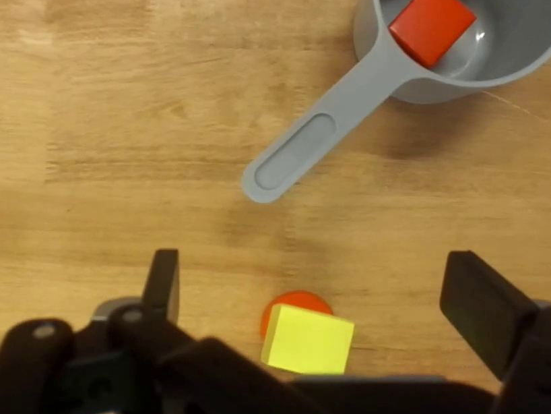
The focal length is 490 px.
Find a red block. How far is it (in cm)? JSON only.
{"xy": [432, 25], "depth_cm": 22.5}
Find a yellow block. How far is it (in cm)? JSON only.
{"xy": [310, 338], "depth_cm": 22.0}
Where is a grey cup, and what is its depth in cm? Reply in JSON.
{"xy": [525, 25], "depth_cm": 23.0}
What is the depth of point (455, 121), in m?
0.26
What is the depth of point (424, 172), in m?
0.26
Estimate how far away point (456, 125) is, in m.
0.26
